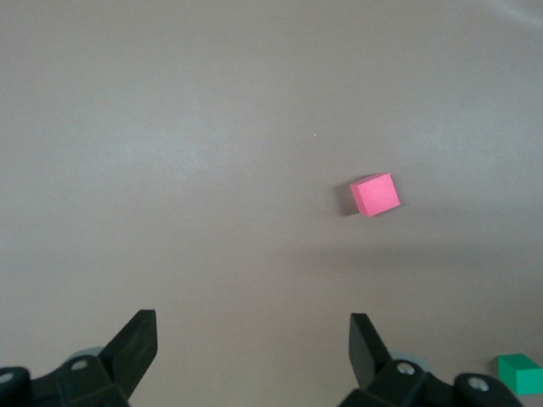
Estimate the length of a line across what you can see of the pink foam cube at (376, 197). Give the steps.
Actual size ≈ 6.5 cm
Edges: (368, 176), (381, 211)
Size in the image = √((381 - 368)² + (211 - 176)²) = 37 px
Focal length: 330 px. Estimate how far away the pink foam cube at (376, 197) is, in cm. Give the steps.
Depth = focal length · actual size / size in the image = 330 · 6.5 / 37 = 58.0 cm
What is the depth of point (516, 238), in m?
0.63
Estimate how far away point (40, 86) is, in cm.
61.2
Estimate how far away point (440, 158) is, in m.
0.62
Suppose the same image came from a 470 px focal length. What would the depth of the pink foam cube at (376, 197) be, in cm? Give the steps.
Depth = focal length · actual size / size in the image = 470 · 6.5 / 37 = 82.6 cm
